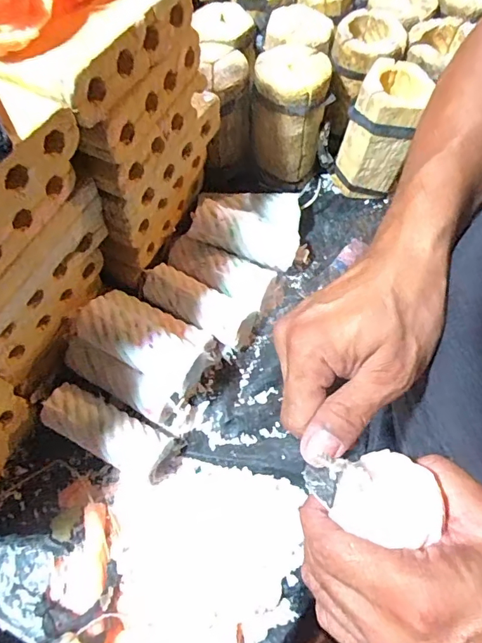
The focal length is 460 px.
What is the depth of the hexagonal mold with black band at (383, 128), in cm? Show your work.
Edge pixels: (408, 61), (351, 197)
Physical span ≈ 19.4 cm
Span in the image = √((408 - 351)² + (197 - 61)²) = 147 px
Depth = focal length × physical span / span in the image = 460 × 19.4 / 147 = 60.7 cm
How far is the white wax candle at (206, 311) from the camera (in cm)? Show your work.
Edge pixels: (145, 273), (251, 333)
Physical span ≈ 14.9 cm
Span in the image = √((251 - 145)² + (333 - 273)²) = 122 px
Depth = focal length × physical span / span in the image = 460 × 14.9 / 122 = 56.2 cm
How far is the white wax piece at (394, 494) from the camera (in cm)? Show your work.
Edge pixels: (328, 510), (445, 510)
Physical span ≈ 6.0 cm
Span in the image = 445 - 328 = 117 px
Depth = focal length × physical span / span in the image = 460 × 6.0 / 117 = 23.6 cm
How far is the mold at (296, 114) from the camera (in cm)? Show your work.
Edge pixels: (295, 44), (287, 184)
Physical span ≈ 18.6 cm
Span in the image = √((295 - 287)² + (184 - 44)²) = 140 px
Depth = focal length × physical span / span in the image = 460 × 18.6 / 140 = 61.1 cm
